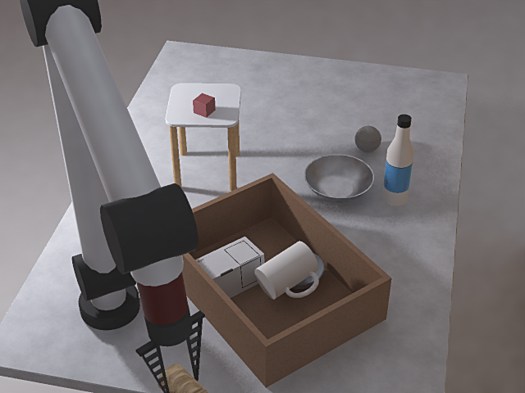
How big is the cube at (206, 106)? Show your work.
Real size ≈ 5.4 cm
Edge pixels: (192, 101), (215, 109)
Size in the image = √((215 − 192)² + (109 − 101)²) = 24 px
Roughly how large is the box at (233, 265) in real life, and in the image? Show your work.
Real size ≈ 10.0 cm
Edge pixels: (224, 247), (246, 289)
Size in the image = √((246 − 224)² + (289 − 247)²) = 47 px
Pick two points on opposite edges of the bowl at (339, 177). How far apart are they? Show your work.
Real size ≈ 16.4 cm
Edge pixels: (304, 177), (373, 177)
Size in the image = 373 − 304 = 69 px
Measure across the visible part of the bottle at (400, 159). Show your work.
Real size ≈ 5.9 cm
Edge pixels: (386, 158), (412, 161)
Size in the image = √((412 − 386)² + (161 − 158)²) = 26 px
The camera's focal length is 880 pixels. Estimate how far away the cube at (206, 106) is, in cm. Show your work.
Depth = focal length × real size ÷ size in the image = 880 × 5.4 ÷ 24 = 198.0 cm
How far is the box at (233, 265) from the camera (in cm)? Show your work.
Depth = focal length × real size ÷ size in the image = 880 × 10.0 ÷ 47 = 187.2 cm
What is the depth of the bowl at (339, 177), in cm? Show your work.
Depth = focal length × real size ÷ size in the image = 880 × 16.4 ÷ 69 = 209.2 cm
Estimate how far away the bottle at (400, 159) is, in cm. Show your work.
Depth = focal length × real size ÷ size in the image = 880 × 5.9 ÷ 26 = 199.7 cm
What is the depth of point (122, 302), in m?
1.772
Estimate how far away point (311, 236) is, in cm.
189.3
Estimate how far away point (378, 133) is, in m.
2.176
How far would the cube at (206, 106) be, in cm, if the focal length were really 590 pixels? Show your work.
Depth = focal length × real size ÷ size in the image = 590 × 5.4 ÷ 24 = 132.8 cm
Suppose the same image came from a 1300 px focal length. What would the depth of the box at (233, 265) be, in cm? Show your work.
Depth = focal length × real size ÷ size in the image = 1300 × 10.0 ÷ 47 = 276.6 cm
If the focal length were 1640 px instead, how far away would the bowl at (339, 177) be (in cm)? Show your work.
Depth = focal length × real size ÷ size in the image = 1640 × 16.4 ÷ 69 = 389.8 cm
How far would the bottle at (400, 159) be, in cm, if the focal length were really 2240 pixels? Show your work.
Depth = focal length × real size ÷ size in the image = 2240 × 5.9 ÷ 26 = 508.3 cm
